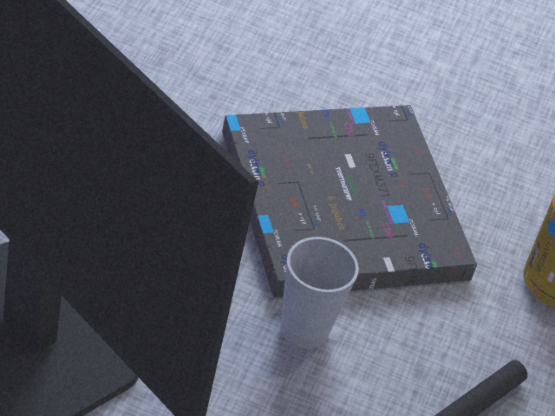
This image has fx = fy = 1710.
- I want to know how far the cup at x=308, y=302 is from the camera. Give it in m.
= 1.7
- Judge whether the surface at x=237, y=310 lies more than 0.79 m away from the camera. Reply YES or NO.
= YES
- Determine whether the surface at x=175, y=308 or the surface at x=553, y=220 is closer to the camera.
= surface at x=175, y=308
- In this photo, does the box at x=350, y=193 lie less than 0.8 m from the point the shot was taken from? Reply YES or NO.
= NO
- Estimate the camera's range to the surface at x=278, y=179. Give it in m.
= 1.9
